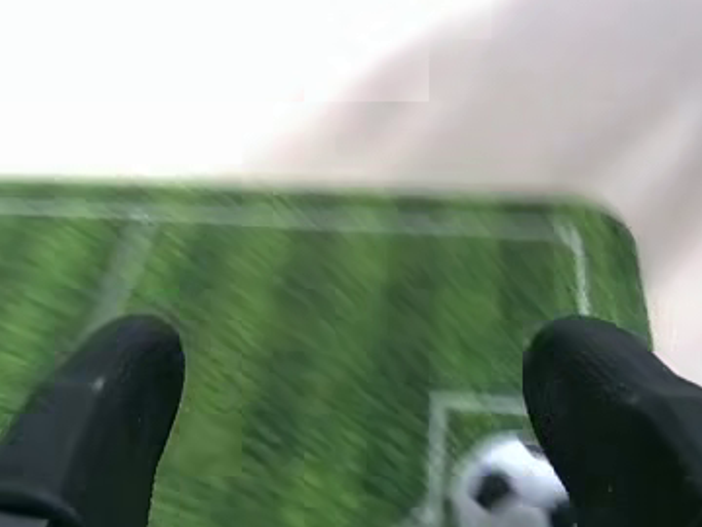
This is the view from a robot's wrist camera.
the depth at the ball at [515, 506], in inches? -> 5.4
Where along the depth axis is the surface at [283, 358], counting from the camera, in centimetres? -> 18.8
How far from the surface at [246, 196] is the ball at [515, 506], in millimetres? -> 132
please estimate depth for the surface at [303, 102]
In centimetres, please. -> 27.1
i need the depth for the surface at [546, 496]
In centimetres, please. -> 13.6
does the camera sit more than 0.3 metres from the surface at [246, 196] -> Nope
